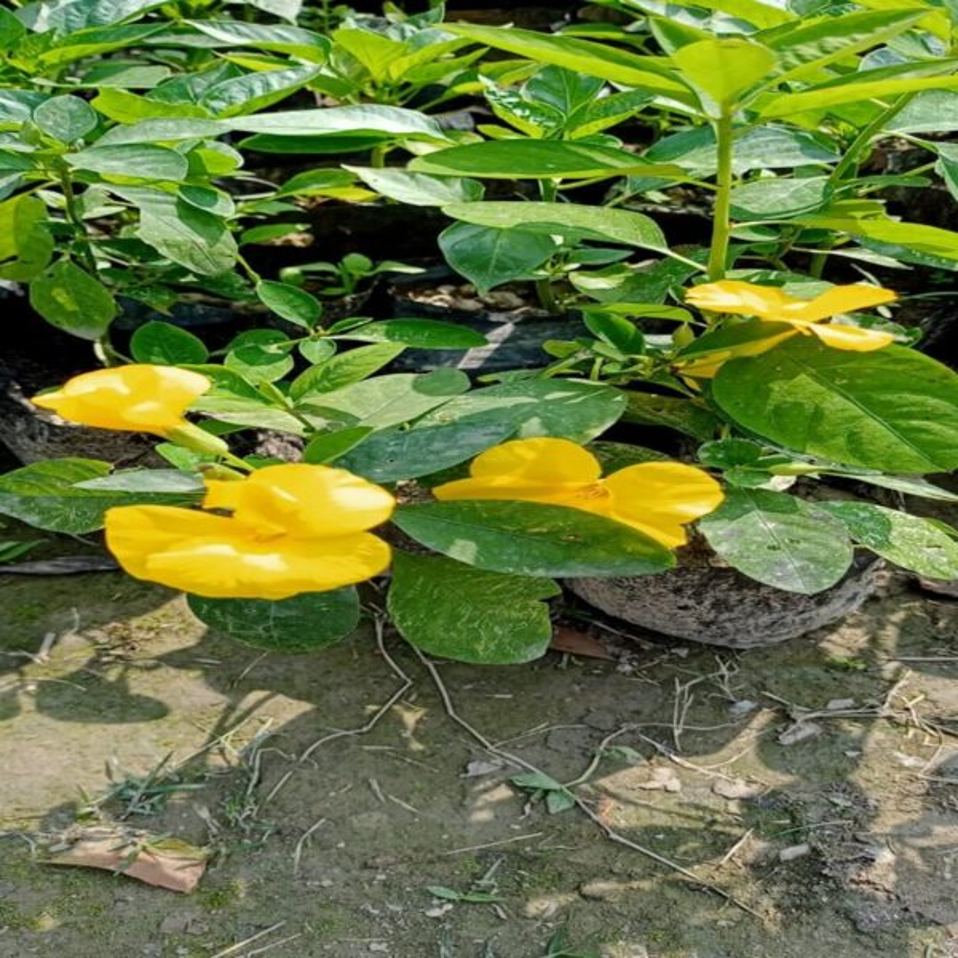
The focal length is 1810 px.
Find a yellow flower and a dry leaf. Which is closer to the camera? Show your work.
Yellow flower: at (259, 537), depth: about 55.1 cm
Dry leaf: at (134, 858), depth: about 68.2 cm
Compare the depths: 55.1 < 68.2
Closer: yellow flower
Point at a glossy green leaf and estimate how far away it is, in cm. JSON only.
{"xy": [532, 538], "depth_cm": 60.4}
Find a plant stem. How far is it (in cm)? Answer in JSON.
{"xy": [722, 198], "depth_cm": 67.8}
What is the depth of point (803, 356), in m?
0.666
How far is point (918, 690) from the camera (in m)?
0.779
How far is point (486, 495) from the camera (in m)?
0.632
